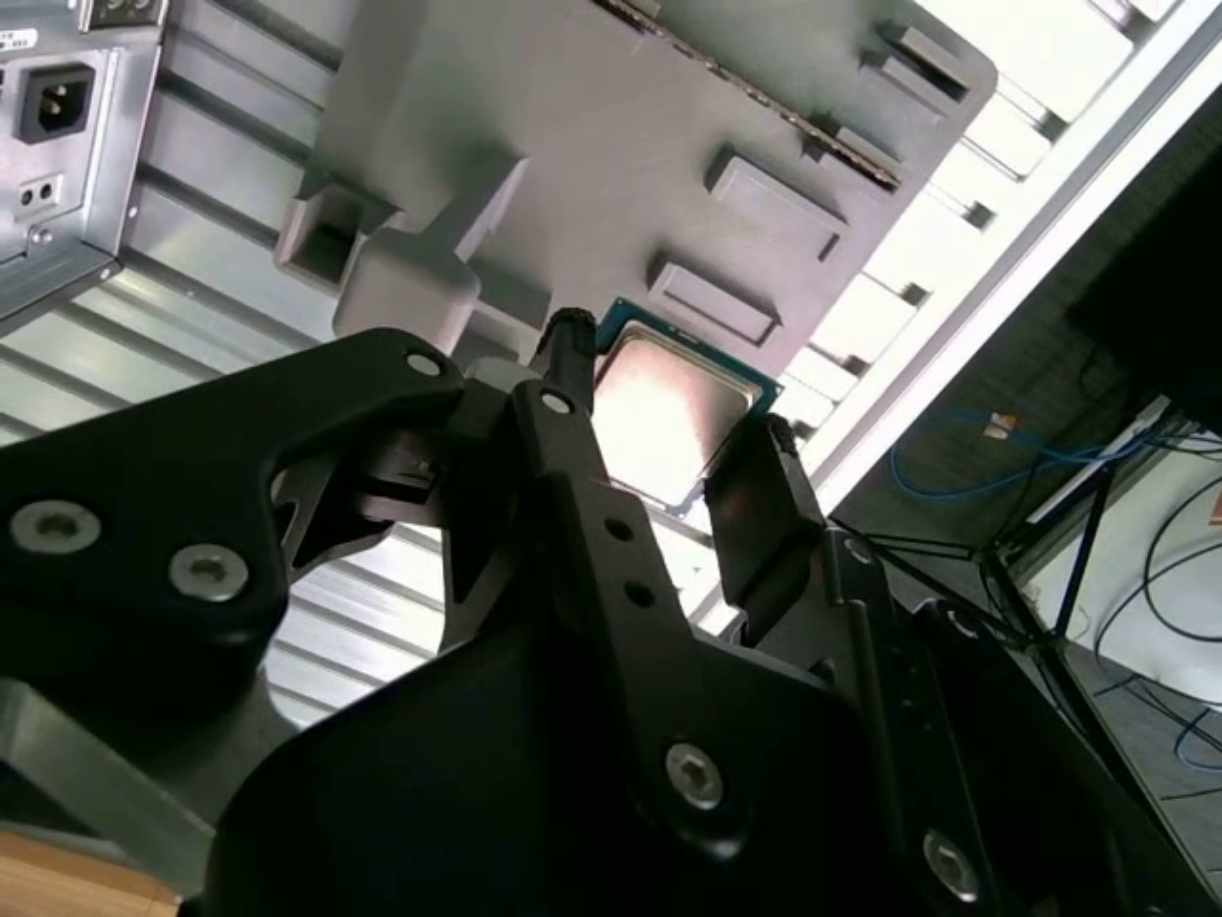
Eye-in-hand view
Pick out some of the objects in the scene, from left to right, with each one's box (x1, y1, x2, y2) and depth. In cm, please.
silver metal power supply: [0, 0, 170, 336]; 26.0 cm
blue cable: [890, 411, 1149, 501]; 129.0 cm
black monitor: [1069, 153, 1222, 434]; 112.2 cm

